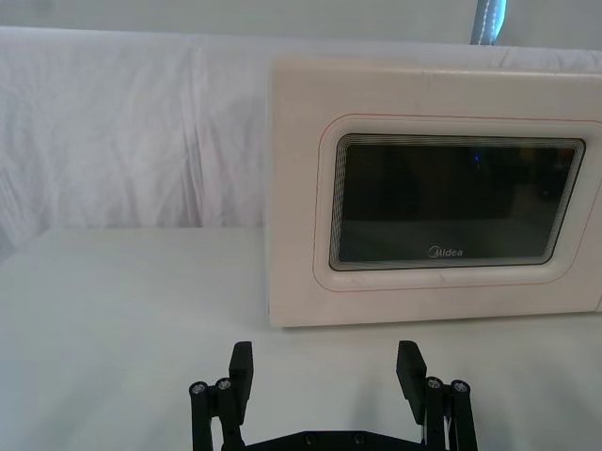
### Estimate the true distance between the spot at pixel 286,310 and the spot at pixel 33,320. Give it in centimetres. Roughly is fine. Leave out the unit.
27

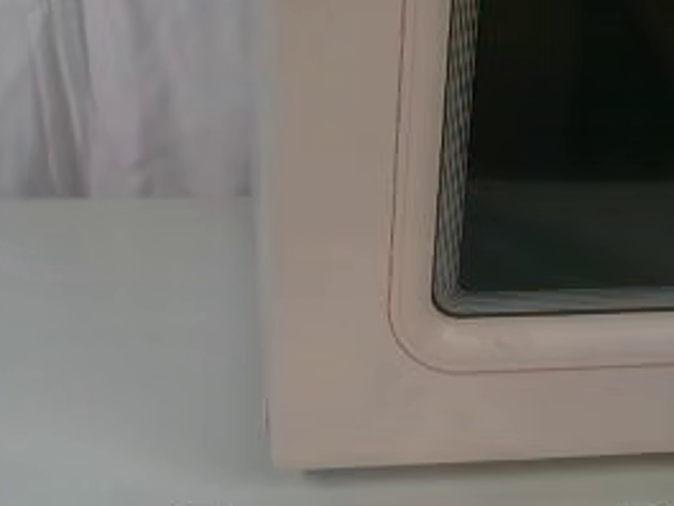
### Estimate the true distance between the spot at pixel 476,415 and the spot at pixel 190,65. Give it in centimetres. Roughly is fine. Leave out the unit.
38

